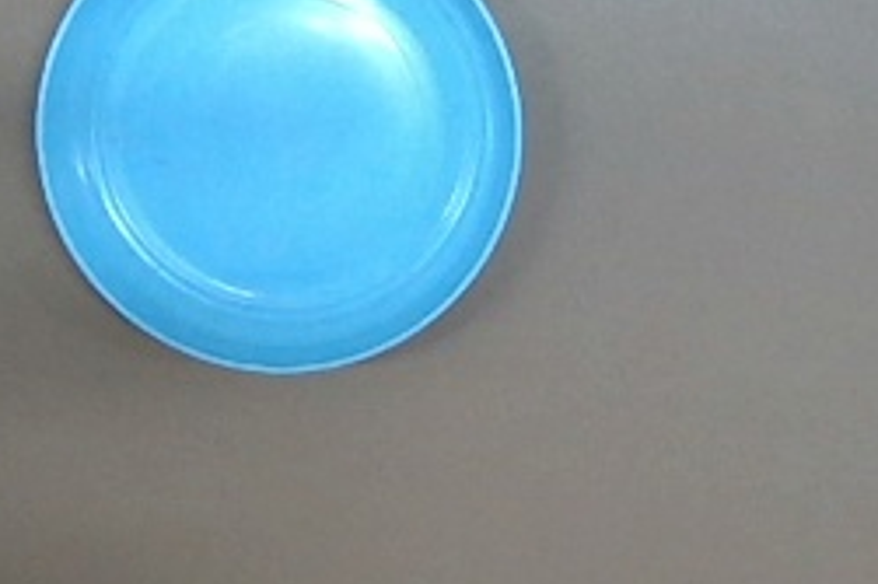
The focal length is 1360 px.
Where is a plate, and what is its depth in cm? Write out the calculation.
Position in the image: (281, 127)
Opposite edges: (36, 132), (519, 132)
Apparent size = 519 - 36 = 483 px
Real size ≈ 19.9 cm
Depth = focal length * real size / apparent size = 1360 * 19.9 / 483 = 56.0 cm
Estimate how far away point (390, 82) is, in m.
0.569
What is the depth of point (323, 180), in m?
0.572
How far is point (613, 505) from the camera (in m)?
0.600
